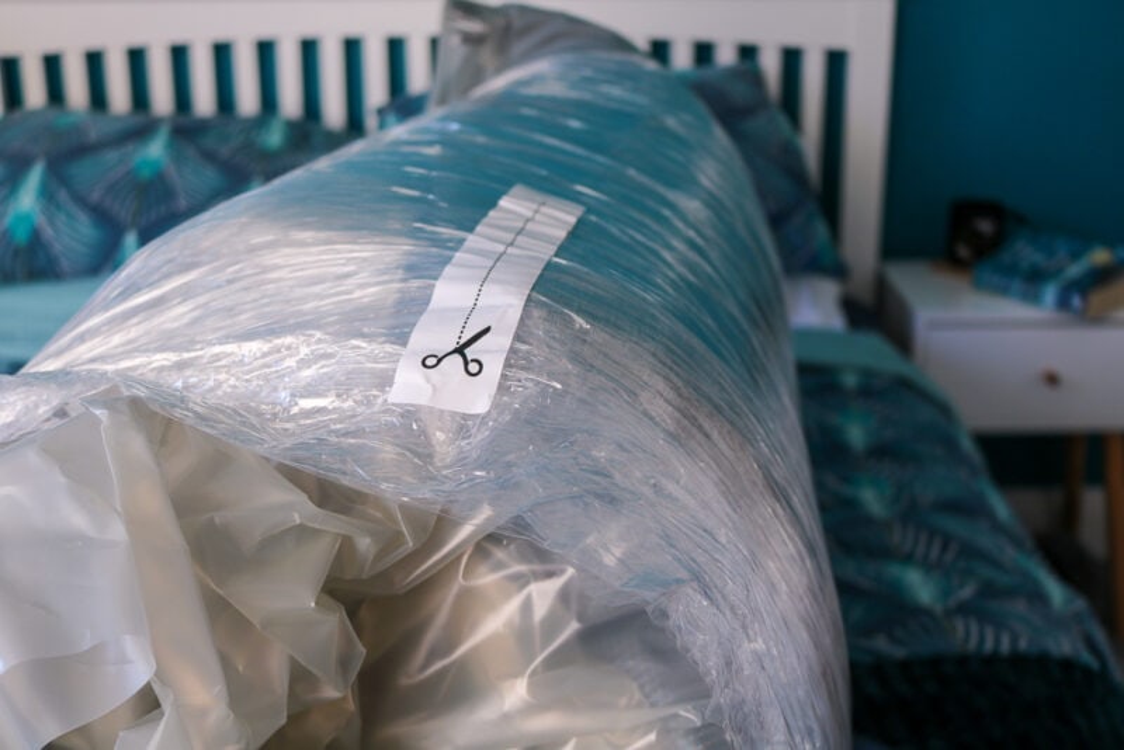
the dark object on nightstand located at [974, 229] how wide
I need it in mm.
100

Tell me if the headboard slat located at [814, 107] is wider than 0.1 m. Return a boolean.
False

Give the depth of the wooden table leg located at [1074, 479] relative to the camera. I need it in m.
3.211

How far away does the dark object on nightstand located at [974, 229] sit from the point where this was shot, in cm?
312.1

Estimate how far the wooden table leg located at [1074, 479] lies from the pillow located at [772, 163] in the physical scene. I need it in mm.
793

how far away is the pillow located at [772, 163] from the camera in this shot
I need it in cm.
291.0

